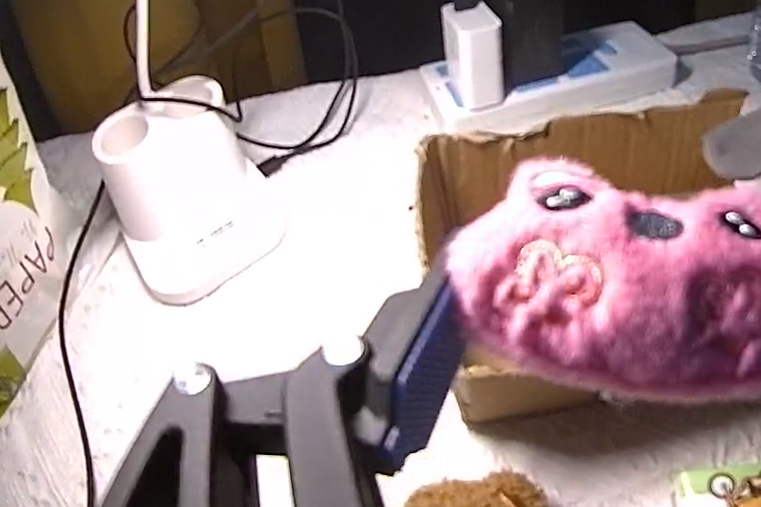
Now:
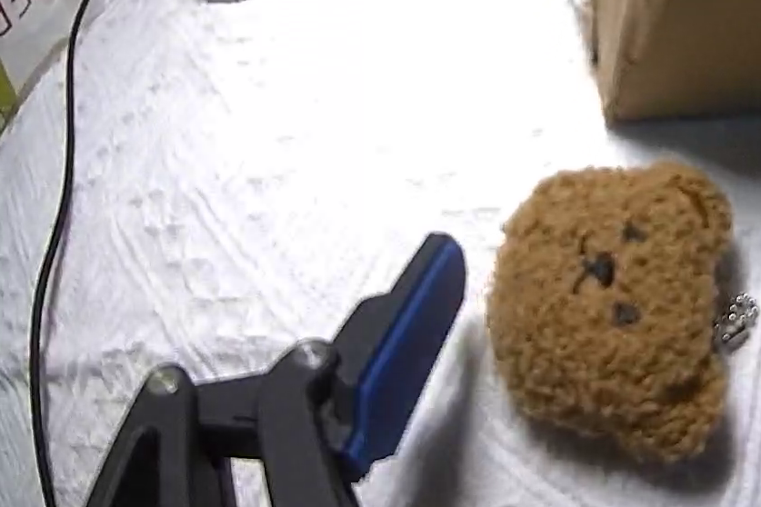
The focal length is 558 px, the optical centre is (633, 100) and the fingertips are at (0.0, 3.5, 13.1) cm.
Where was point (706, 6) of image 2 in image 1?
[502, 382]
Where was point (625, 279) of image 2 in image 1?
out of view
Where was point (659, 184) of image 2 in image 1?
[488, 494]
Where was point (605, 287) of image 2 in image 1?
out of view
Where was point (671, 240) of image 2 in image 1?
out of view
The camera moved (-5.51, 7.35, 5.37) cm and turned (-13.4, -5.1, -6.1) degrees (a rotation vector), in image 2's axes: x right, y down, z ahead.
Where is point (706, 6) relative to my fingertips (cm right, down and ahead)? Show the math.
Same point in image 1: (502, 382)
Lens distortion: too large to triangulate
Depth ≈ 13.8 cm
Right of the camera = (x − centre x) × depth ÷ focal length = (706 − 633) × 13.8 ÷ 558 = 1.8 cm
Down from the camera = (y − centre y) × depth ÷ focal length = (6 − 100) × 13.8 ÷ 558 = -2.3 cm
Offset = (right, down, depth) − fingertips = (1.8, -2.3, 13.8) − (0.0, 3.5, 13.1) = (1.8, -5.8, 0.7) cm
Between the fingers? no
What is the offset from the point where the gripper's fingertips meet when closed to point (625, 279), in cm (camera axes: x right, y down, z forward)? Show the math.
Same point in image 1: out of view, so can't triangulate
Depth ≈ 11.3 cm
Right of the camera ≈ -0.2 cm
Down from the camera ≈ 3.8 cm
Offset = (right, down, depth) − fingertips = (-0.2, 3.8, 11.3) − (0.0, 3.5, 13.1) = (-0.2, 0.3, -1.8) cm
Between the fingers? yes
